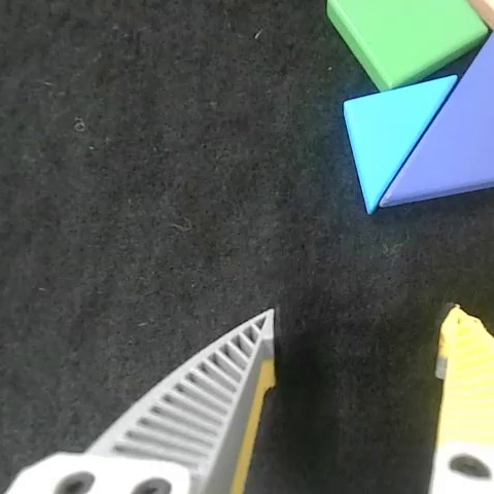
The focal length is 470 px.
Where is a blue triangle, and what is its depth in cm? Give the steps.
Position in the image: (392, 132)
Endpoints: (345, 100), (414, 145)
Size in the image = sqrt((414 - 345)^2 + (145 - 100)^2) = 82 px
Real size ≈ 2.4 cm
Depth = focal length * real size / size in the image = 470 * 2.4 / 82 = 13.8 cm
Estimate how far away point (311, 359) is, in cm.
13.8
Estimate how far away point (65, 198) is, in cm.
14.7
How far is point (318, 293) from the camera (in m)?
0.14
